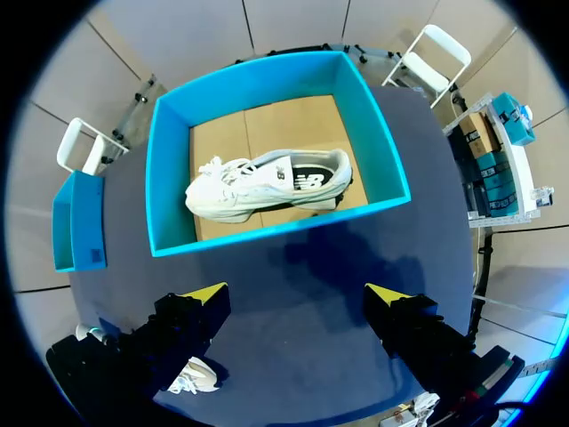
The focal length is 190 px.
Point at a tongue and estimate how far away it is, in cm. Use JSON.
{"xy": [276, 173], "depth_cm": 25.4}
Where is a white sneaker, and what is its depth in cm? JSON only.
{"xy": [307, 180], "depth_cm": 31.3}
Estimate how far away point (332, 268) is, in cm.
34.5
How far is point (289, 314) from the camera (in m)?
0.338
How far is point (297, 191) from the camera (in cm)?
25.6
